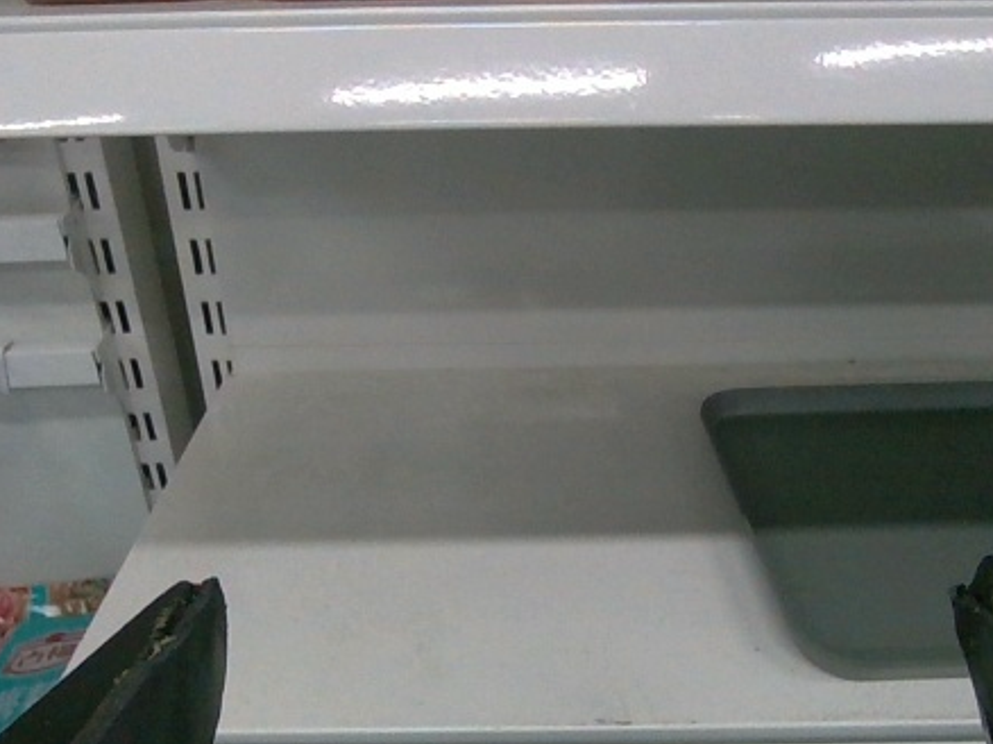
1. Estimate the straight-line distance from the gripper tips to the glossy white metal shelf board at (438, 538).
16.8in.
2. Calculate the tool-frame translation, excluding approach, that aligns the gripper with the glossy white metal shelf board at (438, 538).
Left: 1.7in / down: 10.3in.
